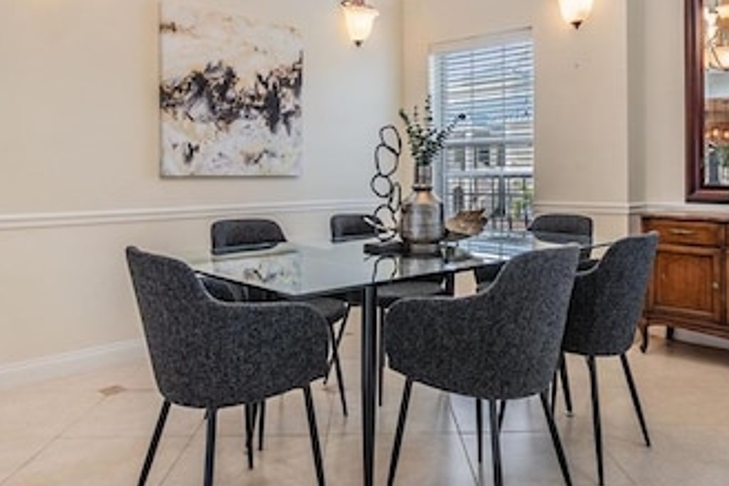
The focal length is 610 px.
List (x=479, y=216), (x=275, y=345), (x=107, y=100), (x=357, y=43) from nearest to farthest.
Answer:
(x=275, y=345)
(x=479, y=216)
(x=107, y=100)
(x=357, y=43)

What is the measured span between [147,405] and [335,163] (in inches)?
94.2

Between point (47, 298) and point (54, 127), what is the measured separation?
0.96 meters

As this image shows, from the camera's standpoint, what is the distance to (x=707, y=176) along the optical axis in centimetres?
384

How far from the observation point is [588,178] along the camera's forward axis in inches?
165

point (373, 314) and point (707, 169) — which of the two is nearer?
point (373, 314)

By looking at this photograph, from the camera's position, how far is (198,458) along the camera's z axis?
102 inches

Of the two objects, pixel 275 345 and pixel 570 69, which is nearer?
pixel 275 345

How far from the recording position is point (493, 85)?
491cm

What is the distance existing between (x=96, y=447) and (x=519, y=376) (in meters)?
1.87

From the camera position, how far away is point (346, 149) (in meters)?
4.97

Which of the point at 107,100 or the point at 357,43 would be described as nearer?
the point at 107,100

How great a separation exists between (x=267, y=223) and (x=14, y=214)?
4.40ft

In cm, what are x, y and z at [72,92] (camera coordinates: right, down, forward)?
(-167, -88, 352)

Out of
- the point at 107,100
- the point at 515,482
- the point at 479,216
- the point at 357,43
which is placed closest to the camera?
the point at 515,482

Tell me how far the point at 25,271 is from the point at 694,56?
4.29 m

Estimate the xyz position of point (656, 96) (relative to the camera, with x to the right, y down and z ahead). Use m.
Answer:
(2.04, -1.02, 4.02)

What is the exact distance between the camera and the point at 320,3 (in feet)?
15.2

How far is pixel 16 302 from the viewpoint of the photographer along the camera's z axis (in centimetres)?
346

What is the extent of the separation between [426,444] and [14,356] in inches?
91.2

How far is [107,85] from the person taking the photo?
365cm

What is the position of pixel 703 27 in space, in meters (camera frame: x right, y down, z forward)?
(2.24, -1.42, 3.75)

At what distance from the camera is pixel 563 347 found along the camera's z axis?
96.1 inches
